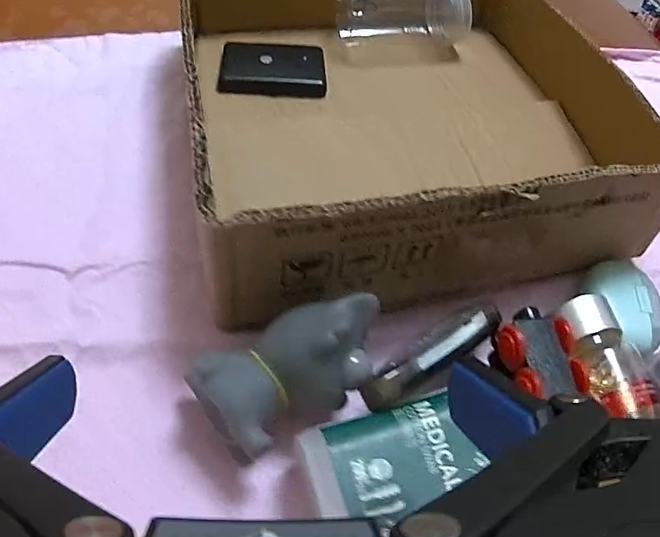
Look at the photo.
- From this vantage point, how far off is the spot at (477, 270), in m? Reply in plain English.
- The distance from the camera to the spot at (477, 270) is 0.265 m.
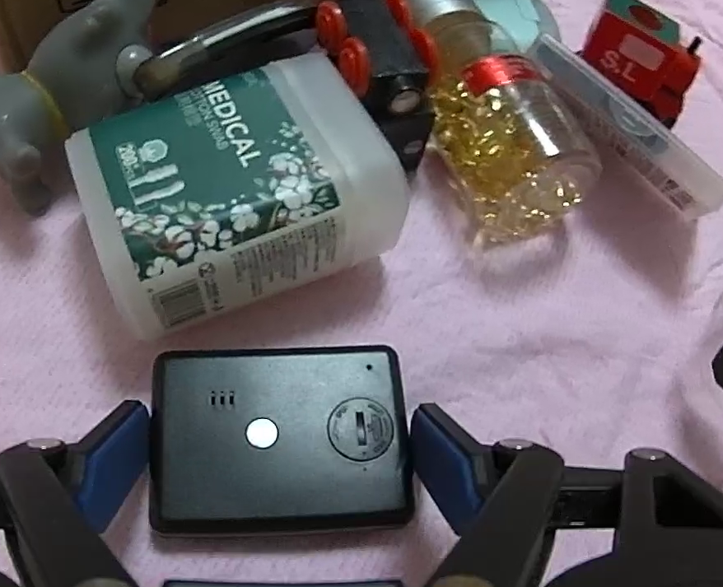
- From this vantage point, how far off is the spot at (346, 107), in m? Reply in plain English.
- The distance from the camera to the spot at (346, 107) is 0.168 m.
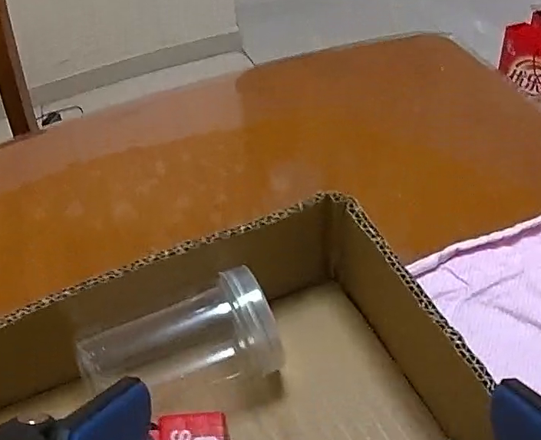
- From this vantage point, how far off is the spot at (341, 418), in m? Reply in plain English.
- The distance from the camera to the spot at (341, 418) is 0.258 m.
